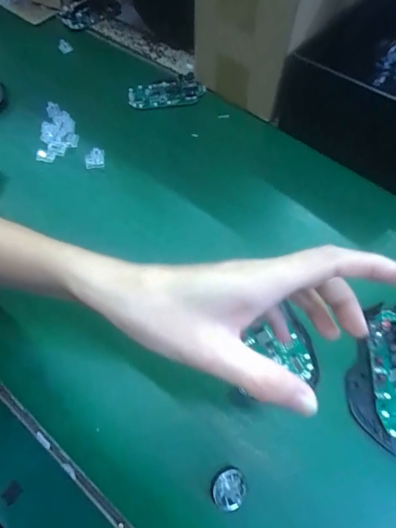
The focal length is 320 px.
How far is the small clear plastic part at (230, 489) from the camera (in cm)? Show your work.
Endpoints: (229, 466), (229, 512)
True size ≈ 3.3 cm
Apparent size = 512 − 466 = 46 px
Depth = focal length × true size ÷ apparent size = 320 × 3.3 ÷ 46 = 23.0 cm
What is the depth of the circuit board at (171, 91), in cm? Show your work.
Endpoints: (128, 102), (204, 86)
True size ≈ 10.4 cm
Apparent size = √((204 − 128)² + (102 − 86)²) = 78 px
Depth = focal length × true size ÷ apparent size = 320 × 10.4 ÷ 78 = 42.7 cm
